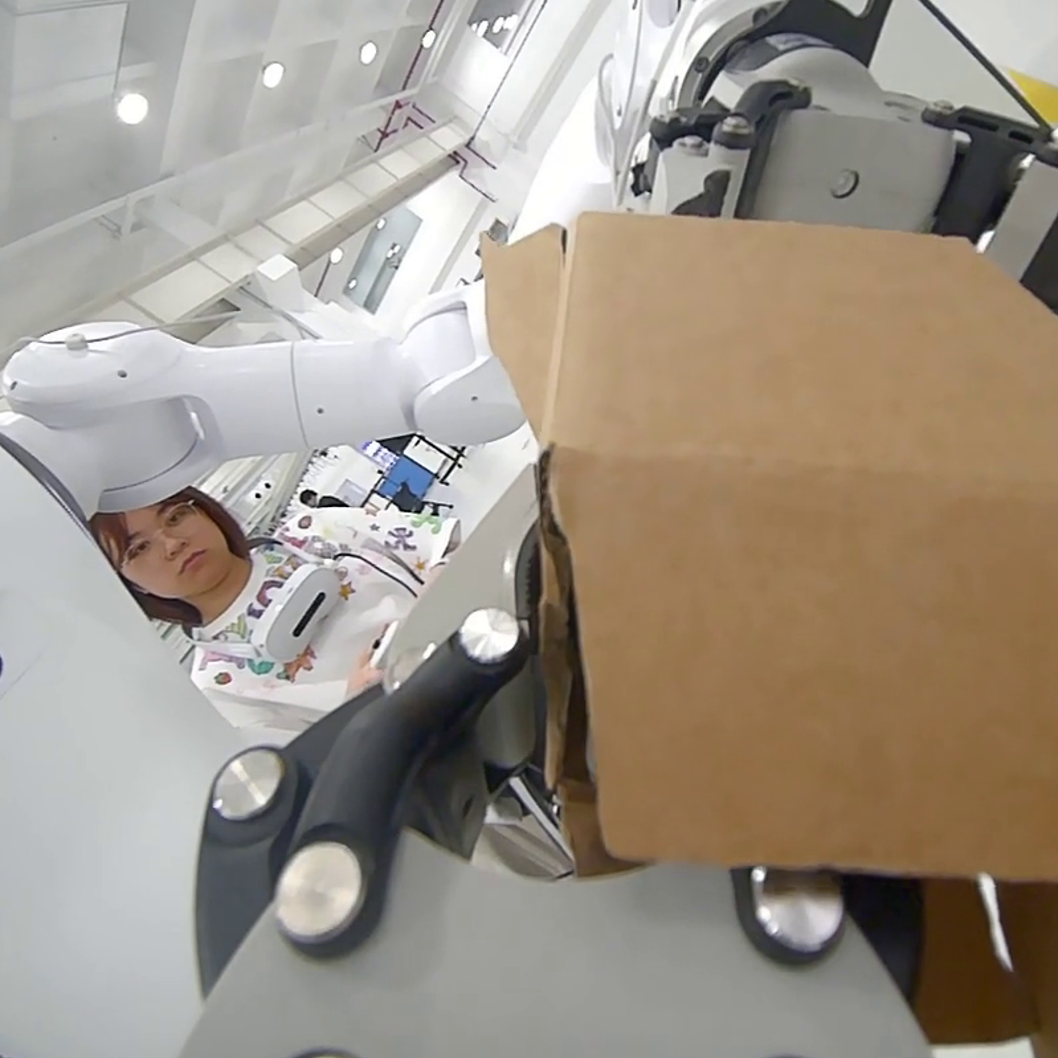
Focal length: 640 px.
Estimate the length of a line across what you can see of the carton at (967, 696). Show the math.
Actual size ≈ 12.1 cm
Edges: (967, 245), (967, 1041)
Size in pixels = 1041 − 245 = 796 px
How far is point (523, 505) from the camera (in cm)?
10.9
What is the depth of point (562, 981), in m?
0.052
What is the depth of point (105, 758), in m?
0.335
